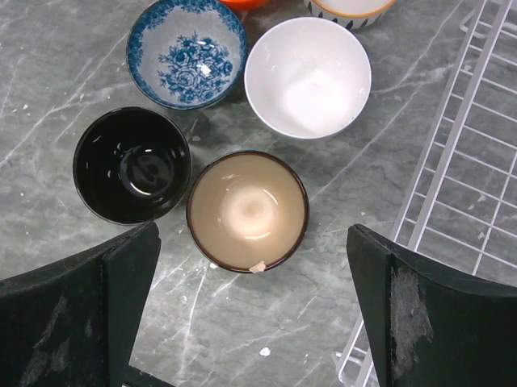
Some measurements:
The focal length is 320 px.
Of the two objects the black bowl near (x=132, y=157) and the brown bowl near (x=248, y=201), which is at the greater distance from the gripper's fingertips?
Answer:
black bowl
From the viewpoint of the camera, is the white bowl near (x=352, y=14) to the right or left of the black bowl near (x=132, y=157)?
Answer:
right
To get the brown bowl near (x=248, y=201) to the white bowl near (x=352, y=14), which way does it have to go in the frame: down or up?
Answer:
up
Does 10 centimeters of forward motion undershoot the white bowl near (x=352, y=14), in terms of where the gripper's fingertips end up?
Answer:
yes
